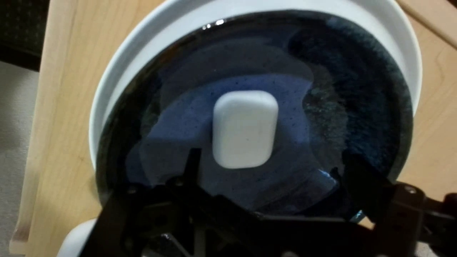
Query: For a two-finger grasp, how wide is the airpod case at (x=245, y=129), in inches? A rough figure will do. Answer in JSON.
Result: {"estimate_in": 2}
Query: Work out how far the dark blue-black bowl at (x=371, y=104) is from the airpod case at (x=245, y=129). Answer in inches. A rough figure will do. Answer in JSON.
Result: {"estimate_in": 3}
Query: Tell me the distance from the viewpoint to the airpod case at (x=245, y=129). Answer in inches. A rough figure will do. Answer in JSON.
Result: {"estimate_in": 7}
